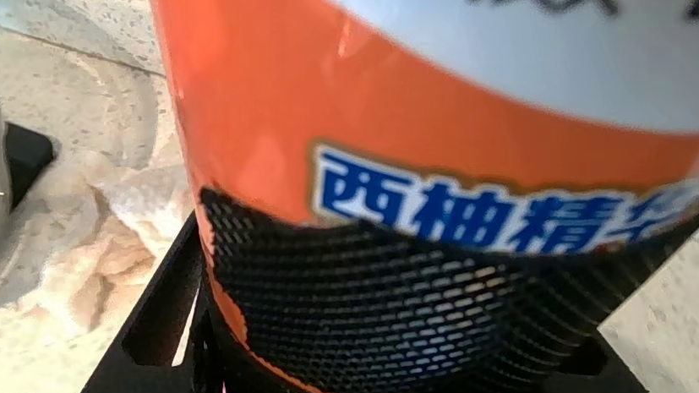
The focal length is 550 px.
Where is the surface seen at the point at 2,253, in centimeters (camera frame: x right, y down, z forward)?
(-14.3, 2.3, 21.0)

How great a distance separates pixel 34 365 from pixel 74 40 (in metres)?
0.172

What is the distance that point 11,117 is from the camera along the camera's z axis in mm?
258

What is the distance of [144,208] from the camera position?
19.9 cm

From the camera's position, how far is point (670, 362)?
0.200 metres

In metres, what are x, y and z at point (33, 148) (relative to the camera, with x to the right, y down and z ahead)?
(-0.146, -0.023, 0.241)

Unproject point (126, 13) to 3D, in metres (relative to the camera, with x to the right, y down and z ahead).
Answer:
(-0.104, -0.085, 0.251)

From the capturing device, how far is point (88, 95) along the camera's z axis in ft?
0.873

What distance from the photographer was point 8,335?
0.630 ft

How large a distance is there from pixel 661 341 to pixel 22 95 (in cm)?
30.3

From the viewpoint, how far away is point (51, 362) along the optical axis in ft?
0.616

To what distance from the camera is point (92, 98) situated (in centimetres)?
26.5

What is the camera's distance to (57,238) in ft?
0.710

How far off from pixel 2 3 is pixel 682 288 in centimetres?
34.2

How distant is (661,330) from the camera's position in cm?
20.7
